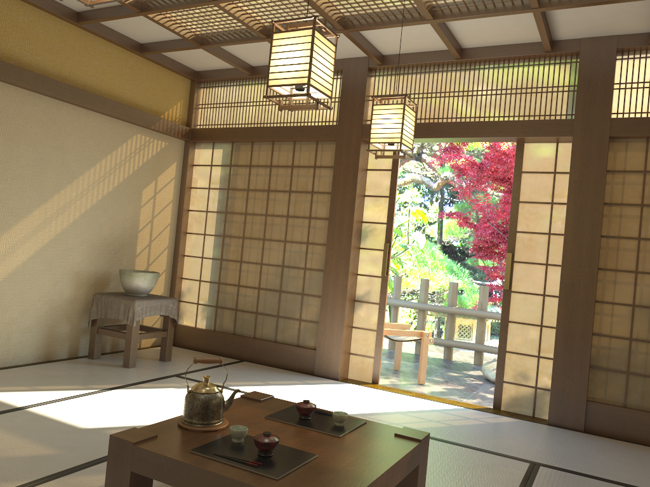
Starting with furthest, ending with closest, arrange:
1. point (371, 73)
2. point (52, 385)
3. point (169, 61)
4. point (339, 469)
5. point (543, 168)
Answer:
point (169, 61) → point (371, 73) → point (543, 168) → point (52, 385) → point (339, 469)

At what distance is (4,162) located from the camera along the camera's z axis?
4.39 meters

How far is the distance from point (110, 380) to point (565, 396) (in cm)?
350

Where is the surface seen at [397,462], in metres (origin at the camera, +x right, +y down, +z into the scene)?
(0.29, 0.88, 2.25)

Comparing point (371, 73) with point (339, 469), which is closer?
point (339, 469)

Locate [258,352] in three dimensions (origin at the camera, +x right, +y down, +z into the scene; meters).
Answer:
(-0.66, 1.08, 5.60)

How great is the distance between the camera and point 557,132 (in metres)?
4.40

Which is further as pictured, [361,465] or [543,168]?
[543,168]

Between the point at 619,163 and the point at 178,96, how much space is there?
429 centimetres

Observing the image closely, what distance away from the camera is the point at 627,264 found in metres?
4.20

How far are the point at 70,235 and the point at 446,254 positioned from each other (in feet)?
24.8

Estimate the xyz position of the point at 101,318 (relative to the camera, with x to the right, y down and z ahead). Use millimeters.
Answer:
(-2011, 678, 5074)

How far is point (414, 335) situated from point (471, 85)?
2.53m

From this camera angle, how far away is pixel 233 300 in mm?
5840

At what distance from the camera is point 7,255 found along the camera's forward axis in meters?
4.47

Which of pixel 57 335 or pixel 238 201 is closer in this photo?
pixel 57 335

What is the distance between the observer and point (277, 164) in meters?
5.69

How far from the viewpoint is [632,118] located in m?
4.17

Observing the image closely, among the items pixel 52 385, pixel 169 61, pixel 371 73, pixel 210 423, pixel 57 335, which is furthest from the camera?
pixel 169 61

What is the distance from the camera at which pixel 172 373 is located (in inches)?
188

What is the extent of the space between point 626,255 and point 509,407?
1523 millimetres

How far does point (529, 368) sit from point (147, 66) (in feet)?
14.9

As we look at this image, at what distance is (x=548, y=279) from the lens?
14.9 ft
